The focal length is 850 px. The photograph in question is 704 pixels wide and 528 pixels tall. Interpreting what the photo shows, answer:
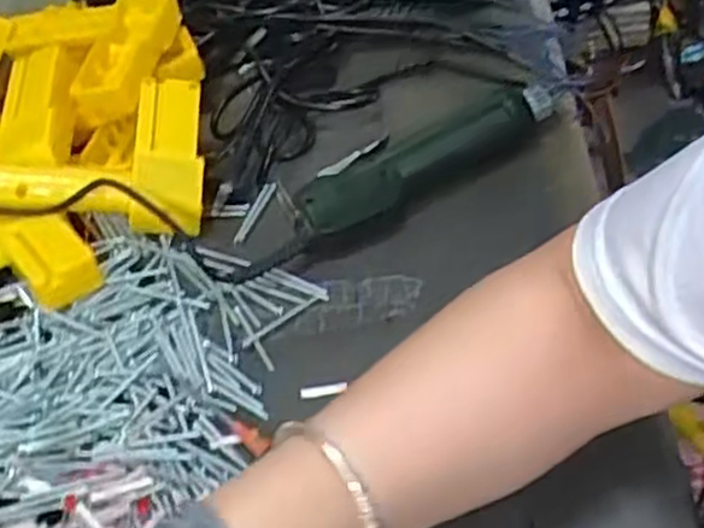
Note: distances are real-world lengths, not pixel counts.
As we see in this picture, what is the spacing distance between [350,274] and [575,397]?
22.7cm

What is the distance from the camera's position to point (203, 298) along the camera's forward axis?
21.92 inches

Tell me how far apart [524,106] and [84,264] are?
32.9 centimetres

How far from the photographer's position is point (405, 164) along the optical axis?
575mm

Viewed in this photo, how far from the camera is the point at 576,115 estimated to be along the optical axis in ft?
2.158

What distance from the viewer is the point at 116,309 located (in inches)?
21.51

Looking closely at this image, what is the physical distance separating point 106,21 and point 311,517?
20.10 inches

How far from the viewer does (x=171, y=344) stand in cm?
52.3

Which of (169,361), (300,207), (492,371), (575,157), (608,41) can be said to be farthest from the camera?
(608,41)

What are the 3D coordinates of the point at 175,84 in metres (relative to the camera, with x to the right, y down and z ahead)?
(-0.131, -0.132, 0.632)

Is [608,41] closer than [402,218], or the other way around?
[402,218]

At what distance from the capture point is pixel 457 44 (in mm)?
731

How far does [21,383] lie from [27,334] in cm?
4.0

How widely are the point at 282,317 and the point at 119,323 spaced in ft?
0.334

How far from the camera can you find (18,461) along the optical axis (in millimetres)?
468

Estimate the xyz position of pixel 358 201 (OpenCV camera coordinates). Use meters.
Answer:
(0.004, -0.041, 0.565)

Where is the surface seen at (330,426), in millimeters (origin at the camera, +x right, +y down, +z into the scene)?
(-9, 66, 348)

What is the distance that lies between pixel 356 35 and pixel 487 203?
219mm

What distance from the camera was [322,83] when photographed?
0.710 metres

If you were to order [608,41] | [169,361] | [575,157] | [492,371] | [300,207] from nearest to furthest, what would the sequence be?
[492,371] < [169,361] < [300,207] < [575,157] < [608,41]

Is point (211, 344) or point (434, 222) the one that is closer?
point (211, 344)

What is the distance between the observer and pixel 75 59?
701 millimetres

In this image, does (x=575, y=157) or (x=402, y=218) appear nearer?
(x=402, y=218)
